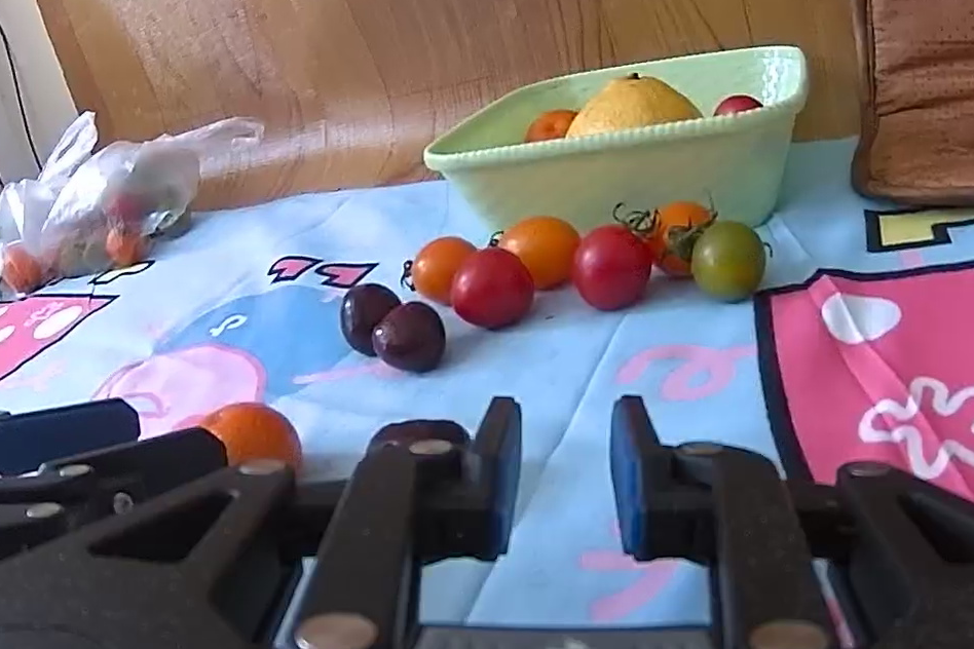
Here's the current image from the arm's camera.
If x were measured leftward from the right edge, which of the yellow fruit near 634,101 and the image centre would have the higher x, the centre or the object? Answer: The centre.
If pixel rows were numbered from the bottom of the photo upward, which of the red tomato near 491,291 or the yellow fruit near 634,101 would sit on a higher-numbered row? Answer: The yellow fruit.
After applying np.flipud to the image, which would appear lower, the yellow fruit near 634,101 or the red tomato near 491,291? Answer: The yellow fruit.
